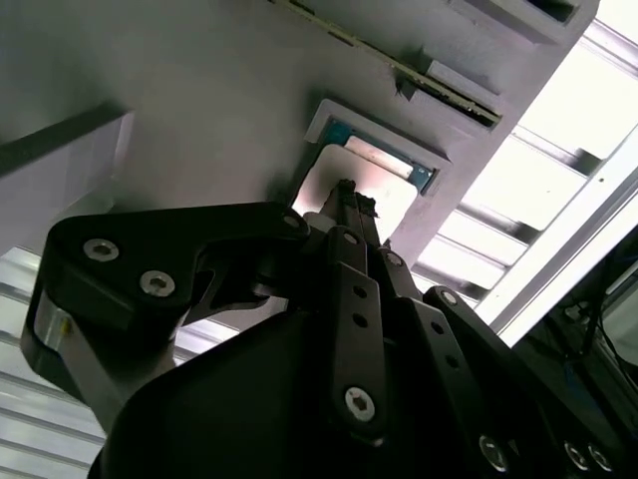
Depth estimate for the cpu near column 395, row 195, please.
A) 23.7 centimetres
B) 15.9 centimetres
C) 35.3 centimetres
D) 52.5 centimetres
B
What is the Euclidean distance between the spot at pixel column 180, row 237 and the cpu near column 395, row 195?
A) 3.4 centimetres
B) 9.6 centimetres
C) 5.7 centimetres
B
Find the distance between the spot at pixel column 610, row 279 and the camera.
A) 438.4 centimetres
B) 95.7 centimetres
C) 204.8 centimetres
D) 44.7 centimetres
B
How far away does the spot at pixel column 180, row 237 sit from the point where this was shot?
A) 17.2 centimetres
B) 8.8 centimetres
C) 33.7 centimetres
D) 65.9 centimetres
B
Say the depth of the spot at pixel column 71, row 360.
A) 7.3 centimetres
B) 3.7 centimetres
A
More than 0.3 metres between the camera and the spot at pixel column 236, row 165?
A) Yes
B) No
B
